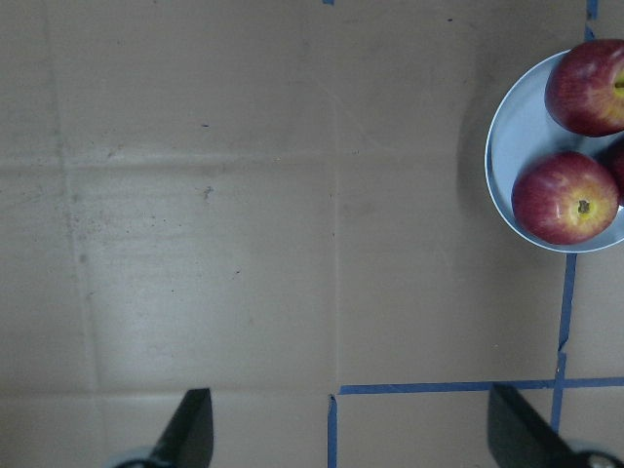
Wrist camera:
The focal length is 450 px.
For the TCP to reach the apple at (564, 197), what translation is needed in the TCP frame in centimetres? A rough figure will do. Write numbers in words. nineteen centimetres to the right; seven centimetres up; twenty-two centimetres forward
